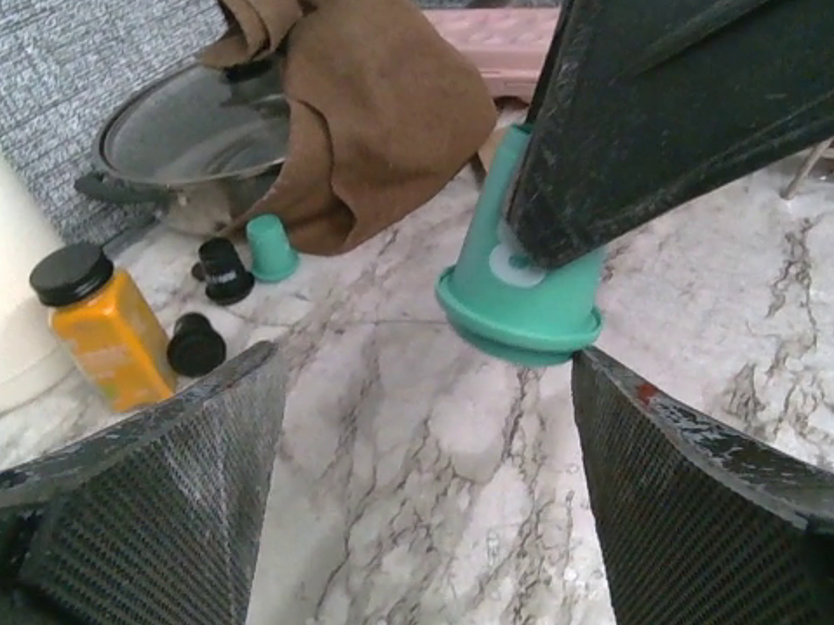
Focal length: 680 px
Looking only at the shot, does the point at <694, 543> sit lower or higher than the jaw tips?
The point at <694, 543> is lower in the shot.

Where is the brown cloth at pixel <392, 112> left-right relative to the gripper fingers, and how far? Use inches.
Laterally, the brown cloth at pixel <392, 112> lies away from the gripper tips by 0.9 inches left.

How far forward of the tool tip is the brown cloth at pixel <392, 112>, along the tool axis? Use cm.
The approach-axis offset between the TCP and the brown cloth at pixel <392, 112> is 33.2 centimetres.

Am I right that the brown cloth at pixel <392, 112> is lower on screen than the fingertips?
No.

